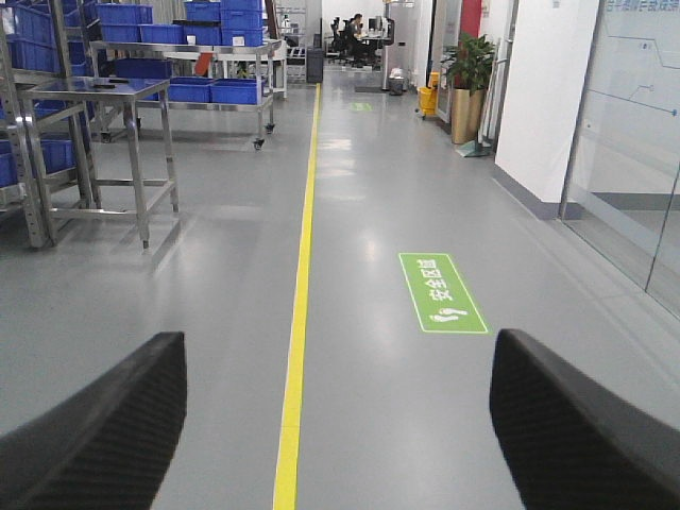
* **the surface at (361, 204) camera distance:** 3.5 m
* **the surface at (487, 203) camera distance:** 3.6 m
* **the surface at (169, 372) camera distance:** 0.1 m
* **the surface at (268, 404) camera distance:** 1.6 m
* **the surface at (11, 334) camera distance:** 2.0 m
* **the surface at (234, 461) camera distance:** 1.4 m
